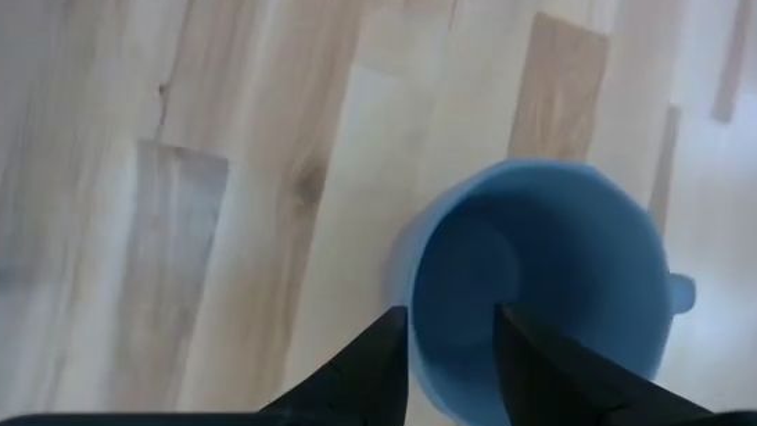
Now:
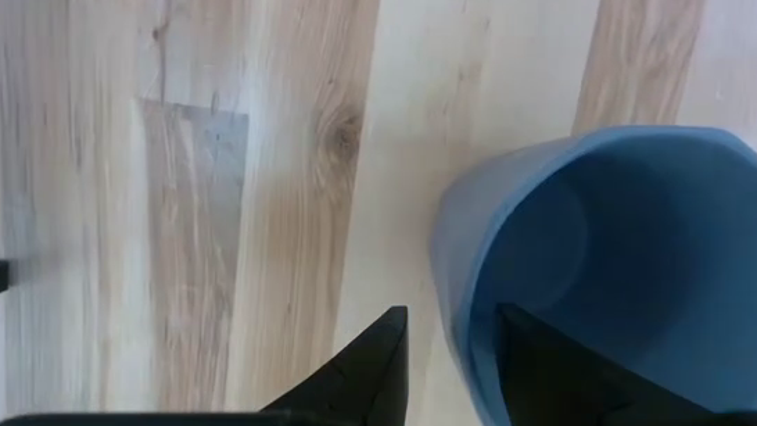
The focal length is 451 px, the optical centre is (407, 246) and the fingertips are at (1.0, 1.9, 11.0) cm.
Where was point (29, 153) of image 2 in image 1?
[28, 176]
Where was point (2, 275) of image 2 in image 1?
out of view
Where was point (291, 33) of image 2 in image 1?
[273, 100]
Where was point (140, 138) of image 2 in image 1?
[133, 170]
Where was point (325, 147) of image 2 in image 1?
[292, 191]
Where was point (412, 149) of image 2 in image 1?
[366, 194]
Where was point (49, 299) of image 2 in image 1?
[15, 310]
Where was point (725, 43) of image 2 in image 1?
[615, 137]
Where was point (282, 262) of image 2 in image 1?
[244, 288]
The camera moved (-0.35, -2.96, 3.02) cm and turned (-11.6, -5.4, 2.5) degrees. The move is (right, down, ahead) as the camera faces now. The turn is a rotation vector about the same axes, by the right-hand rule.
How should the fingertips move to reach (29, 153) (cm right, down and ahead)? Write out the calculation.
Same point in image 1: (28, 176)
Lens distortion: small
Corrected for the turn = (28, 176) rotated by (11.6, 5.4, -2.5) degrees = (75, 103)
Parallax in y = 103 − 153 = -50 px
Pixels from centre = 103 − 246 = -143 px
Depth = (focal length × move down − pixels from centre × move ahead) / parallax = (451 × (-2.96) − (-143) × 3.02) / (-50) = (-1334.96 − (-431.86)) / (-50) = -903.1 / (-50) = 18.1 cm
Right of the camera ≈ -15.4 cm
Down from the camera ≈ -3.8 cm
From the fingertips = (right, down, depth) − fingertips = (-15.4, -3.8, 18.1) − (1.0, 1.9, 11.0) = (-16.4, -5.7, 7.1) cm
Between the fingers? no
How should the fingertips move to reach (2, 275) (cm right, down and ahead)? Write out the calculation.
Same point in image 1: out of view, so can't triangulate
Depth by eye ≈ 18.3 cm
Right of the camera ≈ -16.7 cm
Down from the camera ≈ 1.2 cm
From the fingertips = (right, down, depth) − fingertips = (-16.7, 1.2, 18.3) − (1.0, 1.9, 11.0) = (-17.7, -0.7, 7.3) cm
Between the fingers? no
